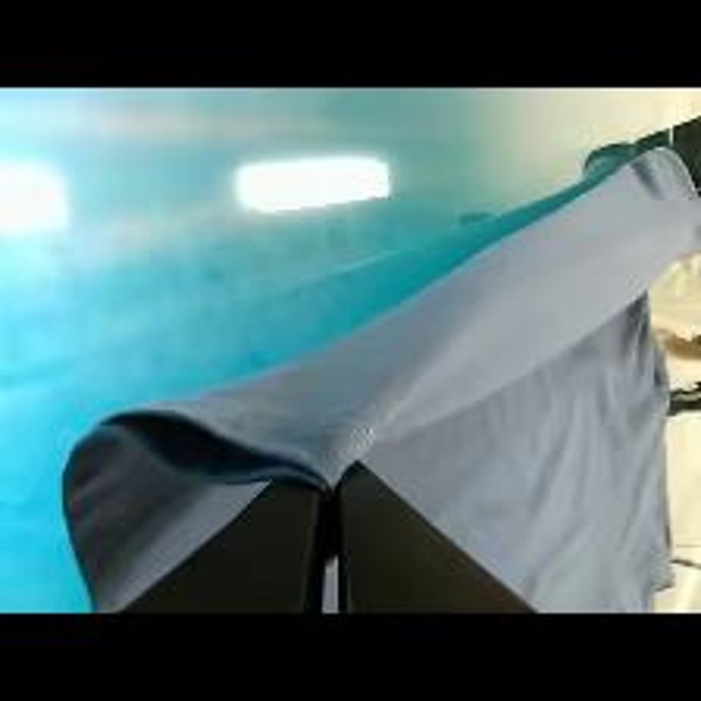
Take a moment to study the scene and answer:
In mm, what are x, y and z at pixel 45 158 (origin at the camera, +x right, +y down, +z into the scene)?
(-74, -54, 198)

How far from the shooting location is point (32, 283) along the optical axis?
19.6 centimetres

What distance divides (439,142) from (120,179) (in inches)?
7.75

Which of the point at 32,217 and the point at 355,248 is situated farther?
the point at 355,248

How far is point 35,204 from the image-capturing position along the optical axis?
0.196 meters

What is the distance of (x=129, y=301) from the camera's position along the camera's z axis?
0.722 feet

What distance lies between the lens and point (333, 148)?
298 mm

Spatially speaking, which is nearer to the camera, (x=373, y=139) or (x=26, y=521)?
(x=26, y=521)

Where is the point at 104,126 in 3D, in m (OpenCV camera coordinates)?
(-0.063, -0.067, 0.213)

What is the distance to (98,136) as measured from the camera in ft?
0.692

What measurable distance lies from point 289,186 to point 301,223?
0.015m

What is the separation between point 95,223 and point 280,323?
8.3cm

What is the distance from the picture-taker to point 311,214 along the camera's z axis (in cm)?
28.8

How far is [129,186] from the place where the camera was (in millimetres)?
219

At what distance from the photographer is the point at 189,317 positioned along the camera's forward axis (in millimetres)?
238

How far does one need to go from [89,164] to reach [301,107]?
10.2cm

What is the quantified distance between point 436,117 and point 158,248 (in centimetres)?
19.2

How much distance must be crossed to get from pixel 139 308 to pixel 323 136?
0.377 ft

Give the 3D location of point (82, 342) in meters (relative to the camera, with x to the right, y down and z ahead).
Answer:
(-0.067, -0.005, 0.207)

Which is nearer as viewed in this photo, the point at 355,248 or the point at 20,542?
the point at 20,542

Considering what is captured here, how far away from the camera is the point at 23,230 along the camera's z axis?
193 millimetres
